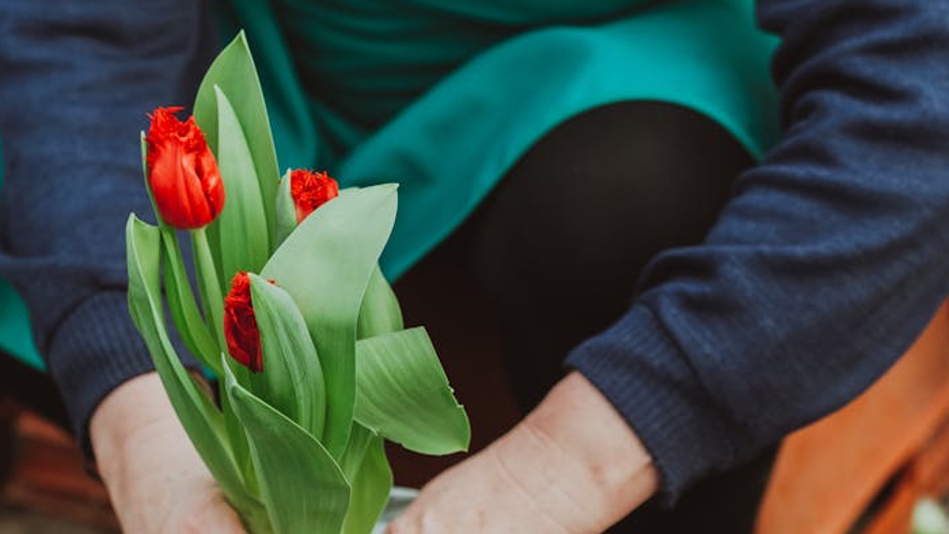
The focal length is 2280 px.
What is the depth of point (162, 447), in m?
1.26
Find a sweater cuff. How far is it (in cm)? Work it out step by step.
Location: (657, 398)
Endpoints: (610, 328), (708, 473)
Size in the image = √((708 - 610)² + (473 - 328)²) = 175 px
Actual size ≈ 9.5 cm
Depth = focal length × actual size / size in the image = 2280 × 9.5 / 175 = 123.8 cm
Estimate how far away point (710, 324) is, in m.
1.22
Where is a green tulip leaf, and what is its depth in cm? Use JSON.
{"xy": [178, 375], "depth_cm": 112.2}
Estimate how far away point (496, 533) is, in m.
1.21
